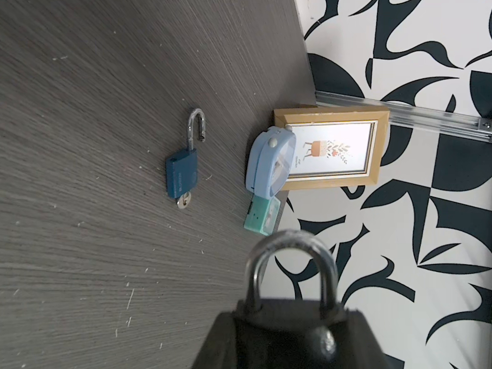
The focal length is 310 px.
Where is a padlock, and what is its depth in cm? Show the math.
Location: (183, 161)
Edges: (176, 199), (193, 110)
Apparent size = √((193 − 176)² + (199 − 110)²) = 91 px
Actual size ≈ 8.2 cm
Depth = focal length × actual size / apparent size = 310 × 8.2 / 91 = 27.9 cm
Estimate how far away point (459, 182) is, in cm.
69.0
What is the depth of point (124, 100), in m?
0.236
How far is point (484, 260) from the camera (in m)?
0.621
